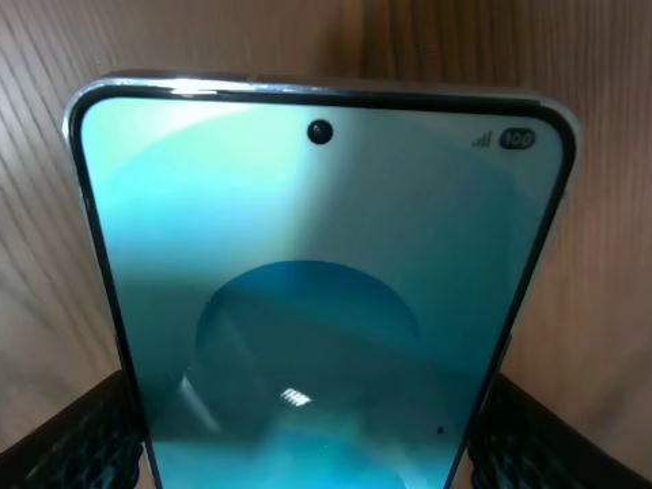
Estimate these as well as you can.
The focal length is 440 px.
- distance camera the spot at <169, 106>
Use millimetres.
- 60 mm.
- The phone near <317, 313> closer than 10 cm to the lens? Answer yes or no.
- Yes.
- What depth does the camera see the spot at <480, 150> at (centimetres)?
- 6.4 cm.
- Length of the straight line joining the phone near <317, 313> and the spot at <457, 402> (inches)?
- 1.4 in.
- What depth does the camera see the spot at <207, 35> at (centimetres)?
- 18.5 cm.
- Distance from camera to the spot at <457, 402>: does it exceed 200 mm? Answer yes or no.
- No.
